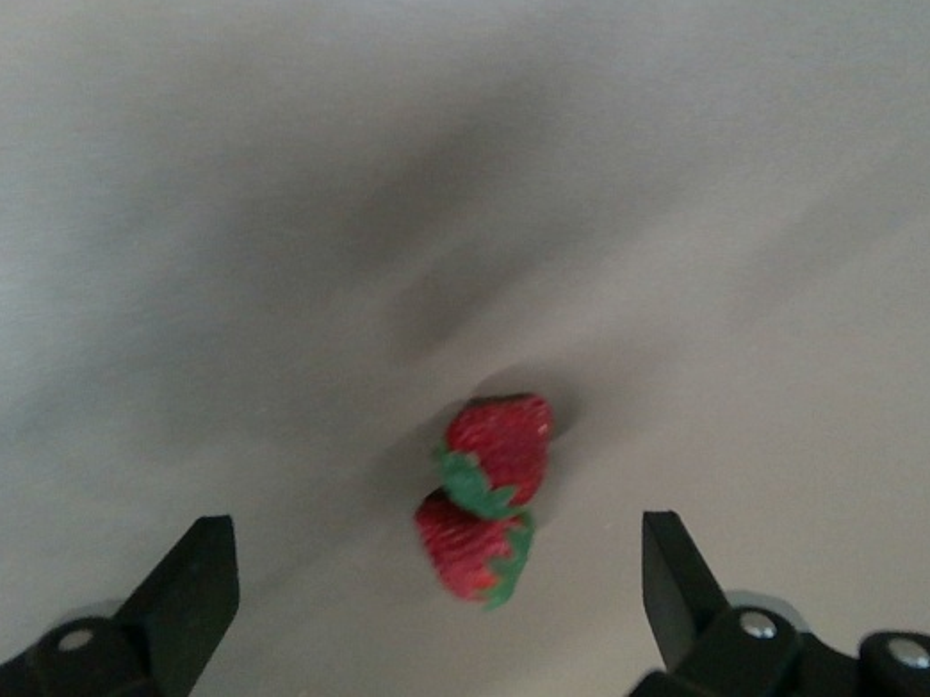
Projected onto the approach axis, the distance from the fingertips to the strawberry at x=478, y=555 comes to 4 centimetres.
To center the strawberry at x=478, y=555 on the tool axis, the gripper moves 1 centimetre right and 3 centimetres down.
